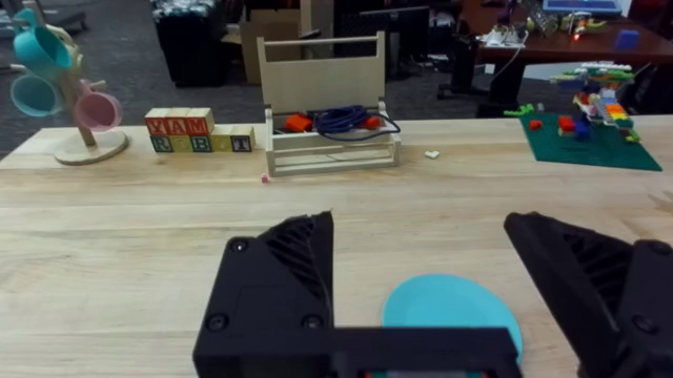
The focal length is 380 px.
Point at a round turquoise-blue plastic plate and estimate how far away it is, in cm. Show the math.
Location: (437, 299)
Opposite edges: (390, 293), (517, 326)
Size in the image = √((517 - 390)² + (326 - 293)²) = 131 px
Physical size ≈ 11.0 cm
Distance from the camera = focal length · physical size / size in the image = 380 · 11.0 / 131 = 31.9 cm
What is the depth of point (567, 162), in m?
0.544
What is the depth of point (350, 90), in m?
0.586
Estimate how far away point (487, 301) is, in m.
0.347
